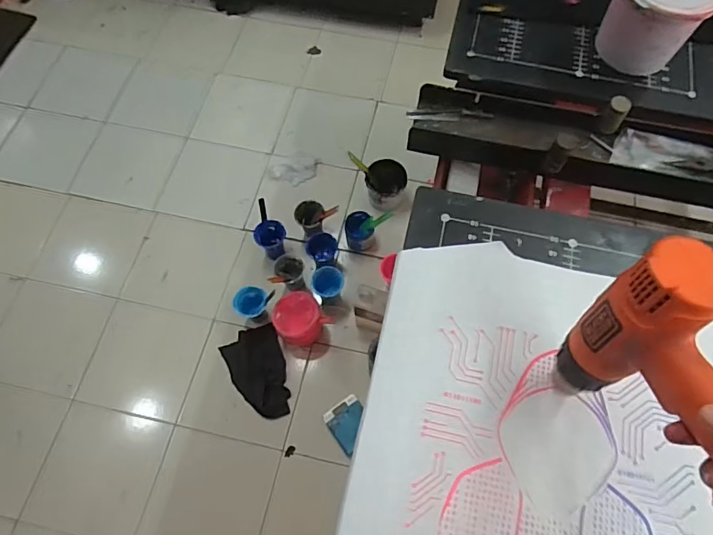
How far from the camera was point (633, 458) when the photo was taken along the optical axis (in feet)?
1.625

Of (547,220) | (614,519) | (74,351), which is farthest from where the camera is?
(74,351)

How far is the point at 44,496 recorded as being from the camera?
4.589 ft

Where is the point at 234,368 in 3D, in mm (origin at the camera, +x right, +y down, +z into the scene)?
(-352, 293, 1430)

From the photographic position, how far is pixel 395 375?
0.529 meters

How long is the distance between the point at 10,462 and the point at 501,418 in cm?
151.2

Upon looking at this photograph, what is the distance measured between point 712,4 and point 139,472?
5.257 feet

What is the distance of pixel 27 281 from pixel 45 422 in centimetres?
45.0

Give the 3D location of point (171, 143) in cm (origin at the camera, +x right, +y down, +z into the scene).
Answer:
(-66.6, -45.1, 179.0)

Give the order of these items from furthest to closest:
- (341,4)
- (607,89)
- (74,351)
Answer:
(341,4) > (74,351) > (607,89)

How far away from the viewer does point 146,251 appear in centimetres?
162.9

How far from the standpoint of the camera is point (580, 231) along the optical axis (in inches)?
23.84

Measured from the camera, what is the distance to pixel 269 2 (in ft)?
6.756

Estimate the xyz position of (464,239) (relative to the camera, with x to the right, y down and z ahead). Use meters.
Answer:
(0.136, -0.035, 0.601)

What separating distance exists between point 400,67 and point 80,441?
170.4cm

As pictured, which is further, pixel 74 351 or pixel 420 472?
pixel 74 351

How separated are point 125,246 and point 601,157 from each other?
1.475 m

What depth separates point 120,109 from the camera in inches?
76.28

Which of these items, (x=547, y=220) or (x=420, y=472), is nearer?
(x=420, y=472)

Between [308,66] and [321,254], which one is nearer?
[321,254]

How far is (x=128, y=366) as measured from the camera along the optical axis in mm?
1511

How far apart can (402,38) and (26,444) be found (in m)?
1.895

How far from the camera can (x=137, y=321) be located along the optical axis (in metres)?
1.572
